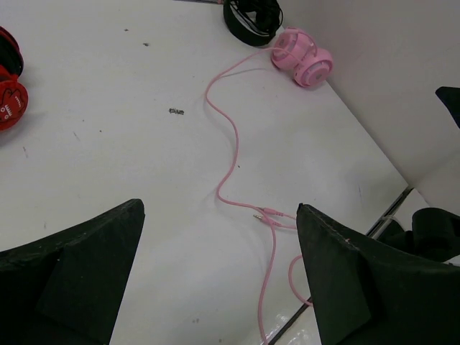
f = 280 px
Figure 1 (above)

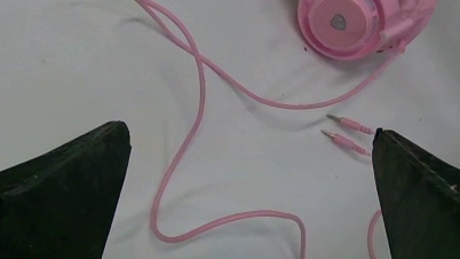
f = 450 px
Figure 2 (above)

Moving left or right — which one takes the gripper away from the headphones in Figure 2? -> left
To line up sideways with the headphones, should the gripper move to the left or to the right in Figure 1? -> left
